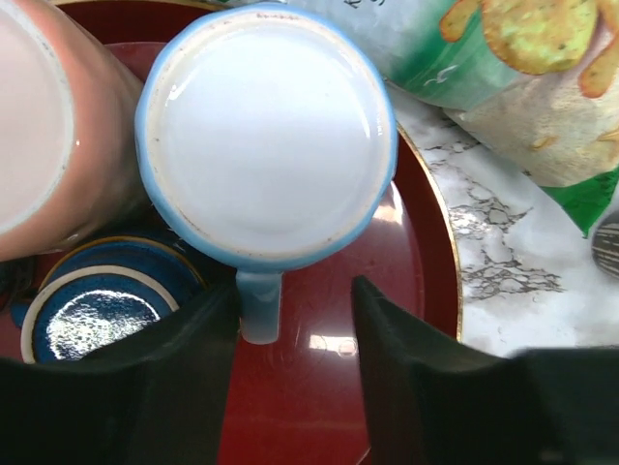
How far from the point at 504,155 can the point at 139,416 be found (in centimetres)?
19.0

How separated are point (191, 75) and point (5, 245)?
7.2cm

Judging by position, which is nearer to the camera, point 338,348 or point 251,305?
point 251,305

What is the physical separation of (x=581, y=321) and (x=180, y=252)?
0.251 meters

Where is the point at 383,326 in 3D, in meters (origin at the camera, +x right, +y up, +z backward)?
(0.017, -0.022, -0.093)

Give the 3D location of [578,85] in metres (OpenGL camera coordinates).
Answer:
(0.100, 0.056, -0.140)

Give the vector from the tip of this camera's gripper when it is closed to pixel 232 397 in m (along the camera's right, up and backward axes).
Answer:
(-0.038, -0.071, -0.063)

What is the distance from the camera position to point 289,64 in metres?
0.102

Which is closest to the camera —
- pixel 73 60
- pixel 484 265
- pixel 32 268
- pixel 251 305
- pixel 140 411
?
pixel 140 411

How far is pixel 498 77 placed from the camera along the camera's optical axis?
14.4 centimetres

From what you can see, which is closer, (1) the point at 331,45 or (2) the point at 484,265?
(1) the point at 331,45

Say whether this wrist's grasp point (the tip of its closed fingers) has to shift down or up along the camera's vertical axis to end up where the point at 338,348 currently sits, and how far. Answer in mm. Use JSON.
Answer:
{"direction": "down", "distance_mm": 45}

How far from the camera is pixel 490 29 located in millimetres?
132

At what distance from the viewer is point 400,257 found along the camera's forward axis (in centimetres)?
21.5

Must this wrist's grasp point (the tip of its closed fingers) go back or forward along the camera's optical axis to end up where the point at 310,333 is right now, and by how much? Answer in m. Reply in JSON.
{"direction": "forward", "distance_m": 0.064}

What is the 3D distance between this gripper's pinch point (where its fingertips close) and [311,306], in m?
0.066

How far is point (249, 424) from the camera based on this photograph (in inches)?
8.47

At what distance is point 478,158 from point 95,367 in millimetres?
216

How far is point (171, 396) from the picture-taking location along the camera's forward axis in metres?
0.076

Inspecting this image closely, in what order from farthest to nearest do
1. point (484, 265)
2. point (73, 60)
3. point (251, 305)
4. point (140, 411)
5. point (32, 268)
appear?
1. point (484, 265)
2. point (32, 268)
3. point (251, 305)
4. point (73, 60)
5. point (140, 411)

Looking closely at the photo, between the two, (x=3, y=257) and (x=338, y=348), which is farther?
(x=338, y=348)

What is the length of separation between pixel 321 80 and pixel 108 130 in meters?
0.063

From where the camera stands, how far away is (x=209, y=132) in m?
0.100

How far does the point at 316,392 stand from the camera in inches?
8.59

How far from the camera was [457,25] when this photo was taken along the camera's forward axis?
13.3cm

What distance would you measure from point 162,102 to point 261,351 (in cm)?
15.0

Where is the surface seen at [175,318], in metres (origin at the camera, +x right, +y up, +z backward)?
(-0.036, -0.021, -0.100)
